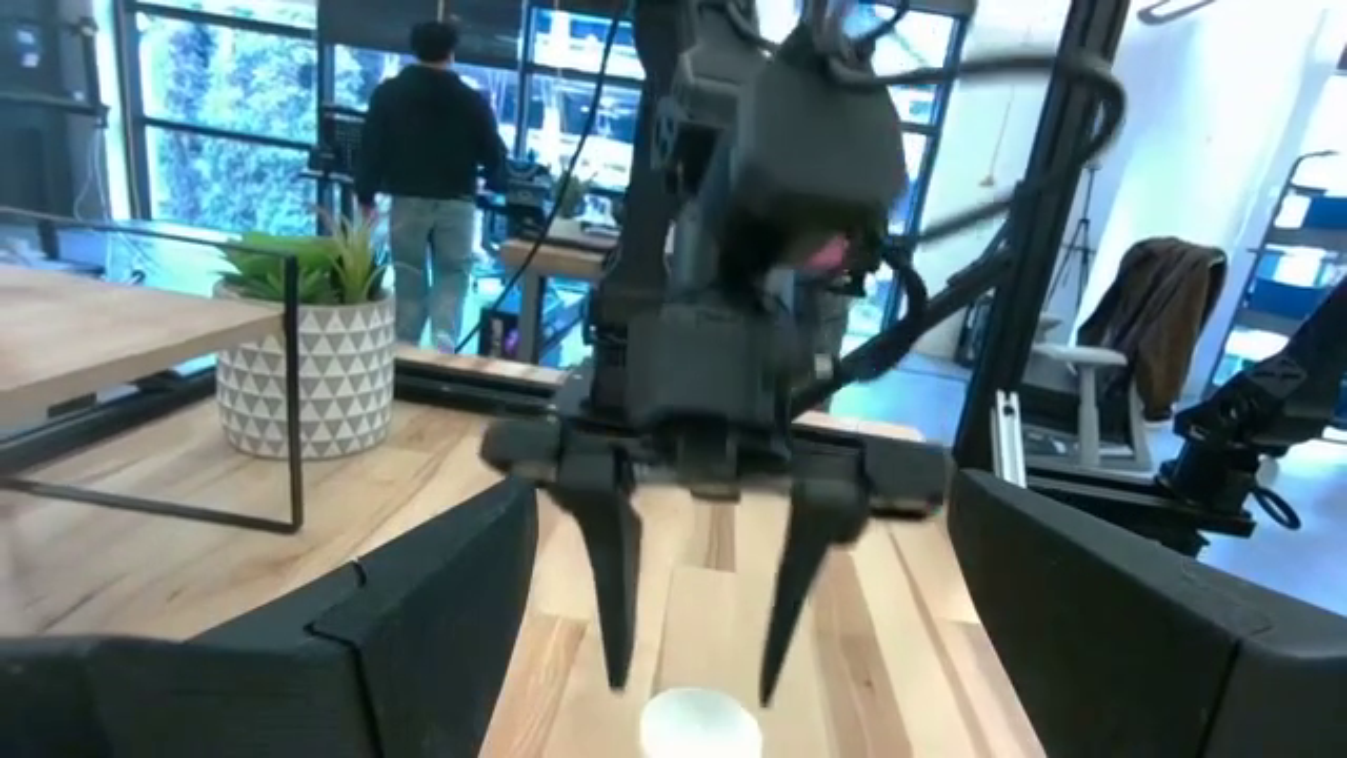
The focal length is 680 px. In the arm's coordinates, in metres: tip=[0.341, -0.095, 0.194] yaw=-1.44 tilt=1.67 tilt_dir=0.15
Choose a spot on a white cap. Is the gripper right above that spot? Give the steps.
White cap: pixel (699, 725)
Where the gripper would land: below the picture
Error right in the picture: about 0.021 m
Error up in the picture: about 0.111 m
Picture right, in the arm's axes = (cos(yaw), sin(yaw)) = (cos(-1.44), sin(-1.44)) = (0.130, -0.991)
Picture up, in the arm's axes = (-sin(yaw), cos(yaw)) = (0.991, 0.130)
Move = error right * picture right + error up * picture up = 0.021 * (0.130, -0.991) + 0.111 * (0.991, 0.130) = (0.113, -0.006) m
Target = tip + move = (0.341, -0.095) + (0.113, -0.006) = (0.454, -0.101) m
Distance to move = sqrt(0.113^2 + (-0.006)^2) = 0.113 m
Lined up (within 0.02 m)? 0.113 >= 0.02, so no
